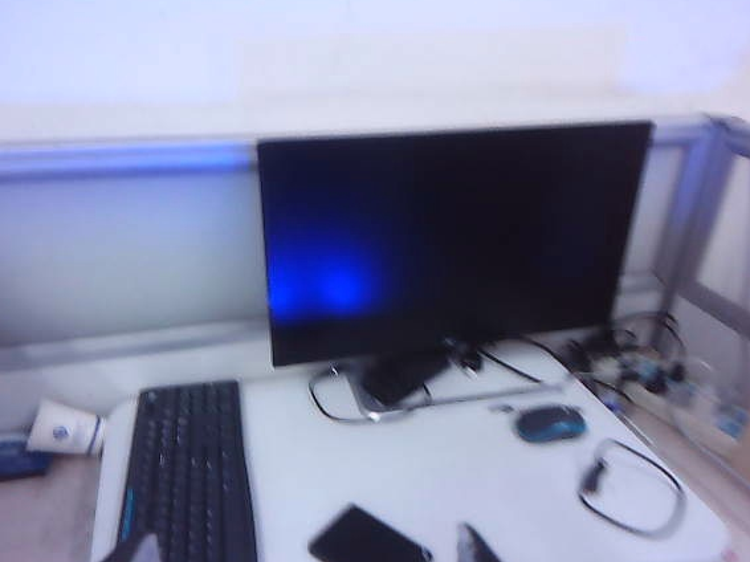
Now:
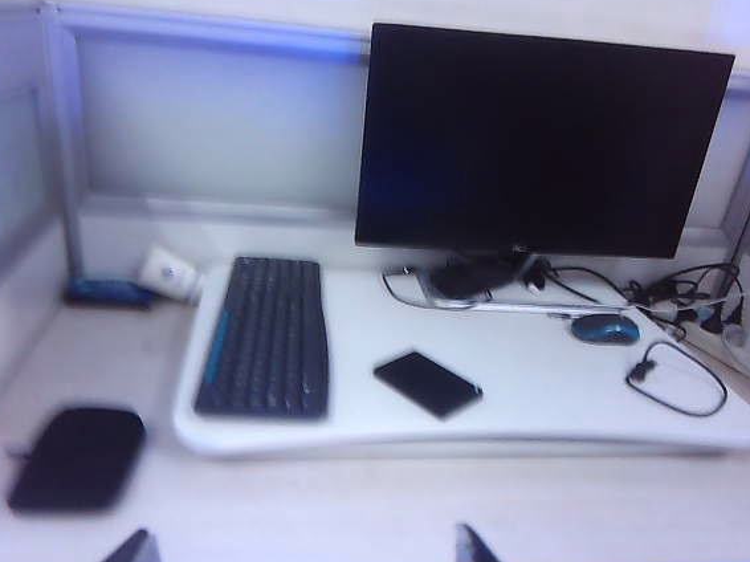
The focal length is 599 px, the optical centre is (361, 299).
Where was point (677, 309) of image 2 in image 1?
[620, 371]
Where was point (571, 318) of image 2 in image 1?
[514, 412]
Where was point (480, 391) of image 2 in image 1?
[429, 556]
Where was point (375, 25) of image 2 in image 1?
[260, 145]
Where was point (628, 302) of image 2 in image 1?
[569, 373]
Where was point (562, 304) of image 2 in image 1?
[502, 392]
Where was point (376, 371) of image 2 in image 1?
[313, 548]
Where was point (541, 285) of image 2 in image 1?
[477, 367]
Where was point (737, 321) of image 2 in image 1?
[679, 378]
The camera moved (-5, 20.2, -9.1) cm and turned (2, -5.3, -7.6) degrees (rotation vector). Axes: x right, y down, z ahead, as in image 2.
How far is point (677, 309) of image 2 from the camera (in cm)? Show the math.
Same point in image 1: (620, 371)
Lens distortion: small
With the camera's turn undone = (620, 371) rotated by (-2, 5.3, 7.6) degrees = (676, 435)
Parallax in y = 435 − 309 = 126 px
Pixels from centre = 435 − 299 = 136 px
Depth = (focal length × move down − pixels from centre × move ahead) ÷ parallax = (599 × 20.2 − 136 × (-9.1)) ÷ 126 = (12099.8 − (-1237.6)) ÷ 126 = 13337.4 ÷ 126 = 105.9 cm
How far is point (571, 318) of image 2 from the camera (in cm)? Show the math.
Same point in image 1: (514, 412)
Lens distortion: small
With the camera's turn undone = (514, 412) rotated by (-2, 5.3, 7.6) degrees = (557, 461)
Parallax in y = 461 − 318 = 143 px
Pixels from centre = 461 − 299 = 162 px
Depth = (focal length × move down − pixels from centre × move ahead) ÷ parallax = (599 × 20.2 − 162 × (-9.1)) ÷ 143 = (12099.8 − (-1474.2)) ÷ 143 = 13574 ÷ 143 = 94.9 cm
